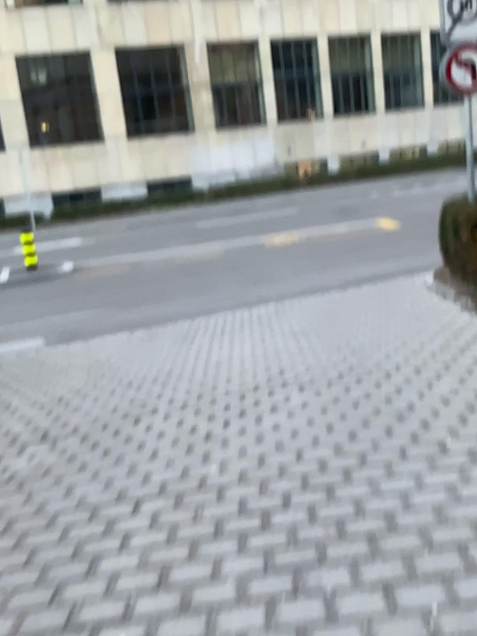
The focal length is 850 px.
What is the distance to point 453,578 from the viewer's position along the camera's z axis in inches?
112

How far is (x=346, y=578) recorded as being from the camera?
116 inches

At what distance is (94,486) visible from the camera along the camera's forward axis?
14.5ft

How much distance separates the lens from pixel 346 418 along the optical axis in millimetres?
4868

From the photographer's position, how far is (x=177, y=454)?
15.4ft

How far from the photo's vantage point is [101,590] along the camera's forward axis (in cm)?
316

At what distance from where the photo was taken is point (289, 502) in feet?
12.3

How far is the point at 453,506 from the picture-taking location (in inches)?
136

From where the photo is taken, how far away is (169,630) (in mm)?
2775
